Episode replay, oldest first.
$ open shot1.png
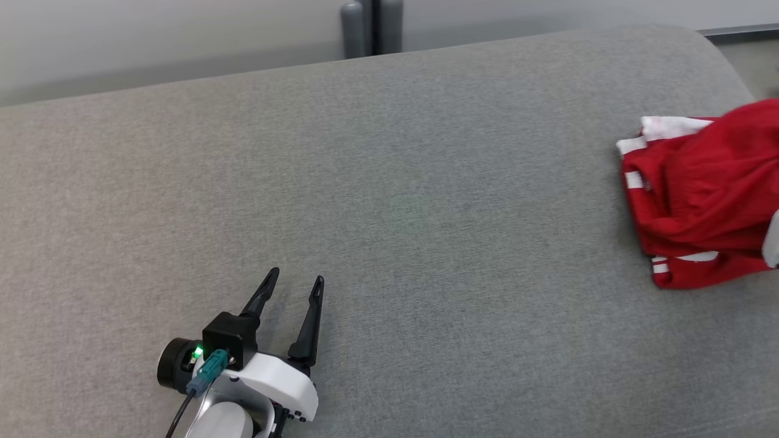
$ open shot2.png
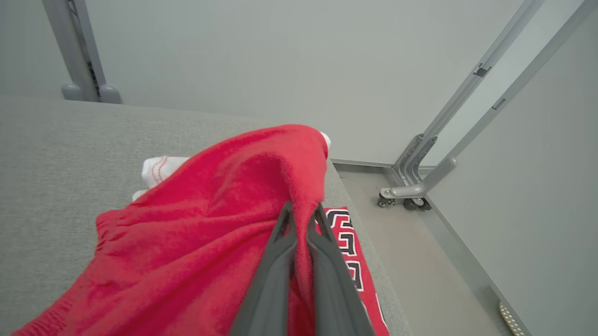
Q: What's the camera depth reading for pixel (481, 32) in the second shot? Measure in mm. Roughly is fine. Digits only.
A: 523
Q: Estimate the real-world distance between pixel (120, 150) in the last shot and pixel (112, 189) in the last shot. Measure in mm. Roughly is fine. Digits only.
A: 58
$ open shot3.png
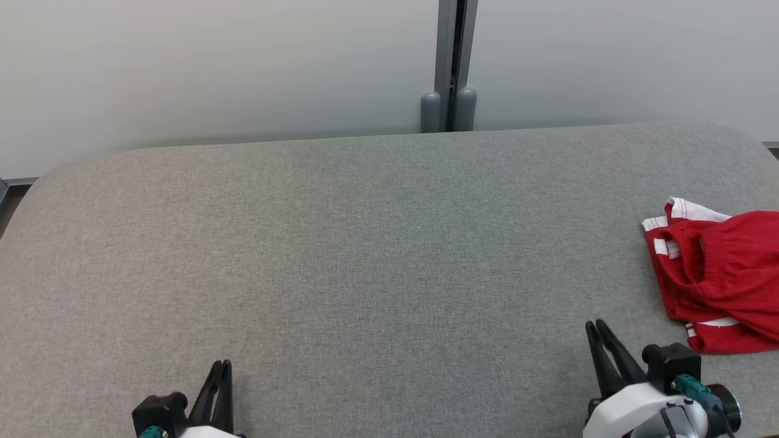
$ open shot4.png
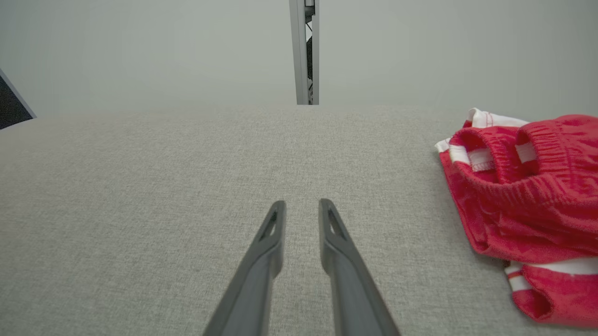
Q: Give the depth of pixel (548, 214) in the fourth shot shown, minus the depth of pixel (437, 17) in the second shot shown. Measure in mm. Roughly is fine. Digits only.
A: -368
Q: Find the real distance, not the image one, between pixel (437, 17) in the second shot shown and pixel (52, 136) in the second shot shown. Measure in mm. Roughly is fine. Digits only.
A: 688
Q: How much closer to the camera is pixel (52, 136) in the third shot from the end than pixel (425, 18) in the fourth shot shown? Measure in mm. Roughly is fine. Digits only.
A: 289
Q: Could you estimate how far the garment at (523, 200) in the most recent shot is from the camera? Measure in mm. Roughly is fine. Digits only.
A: 122
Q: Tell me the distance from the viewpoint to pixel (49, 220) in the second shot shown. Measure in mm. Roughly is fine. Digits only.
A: 175
